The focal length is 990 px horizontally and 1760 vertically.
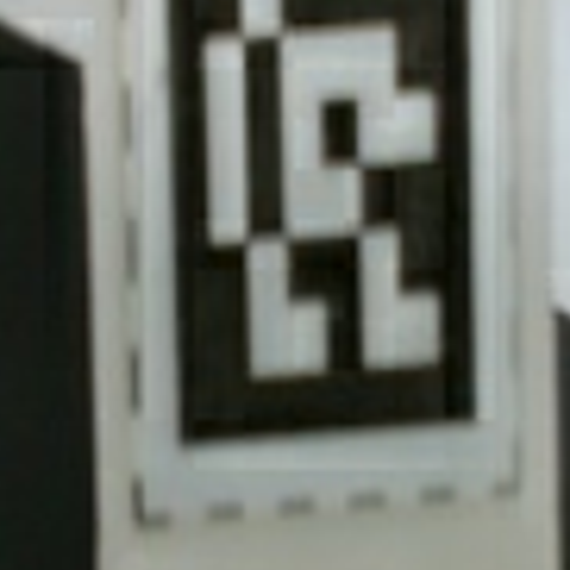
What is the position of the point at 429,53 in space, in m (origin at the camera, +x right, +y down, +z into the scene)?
(0.010, -0.009, 0.066)

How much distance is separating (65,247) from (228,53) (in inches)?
1.29

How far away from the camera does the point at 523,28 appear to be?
6.6cm

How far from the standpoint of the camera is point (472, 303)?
6.6 cm

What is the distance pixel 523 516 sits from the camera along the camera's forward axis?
2.60 inches

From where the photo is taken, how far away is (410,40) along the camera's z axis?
6.6 centimetres

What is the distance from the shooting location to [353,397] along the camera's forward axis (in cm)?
6.6

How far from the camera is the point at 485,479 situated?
0.066 metres

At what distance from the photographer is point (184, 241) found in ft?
0.217

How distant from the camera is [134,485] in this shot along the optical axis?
0.218 ft

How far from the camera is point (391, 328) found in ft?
0.217

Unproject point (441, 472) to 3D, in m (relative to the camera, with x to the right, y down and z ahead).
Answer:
(0.011, 0.007, 0.066)

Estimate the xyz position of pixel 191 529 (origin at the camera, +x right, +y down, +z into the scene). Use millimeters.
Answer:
(-6, 9, 66)

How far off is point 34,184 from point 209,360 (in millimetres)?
34

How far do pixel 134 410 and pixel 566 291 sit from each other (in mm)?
47

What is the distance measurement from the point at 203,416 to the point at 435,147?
1.9 cm

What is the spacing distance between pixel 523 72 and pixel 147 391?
0.092 ft
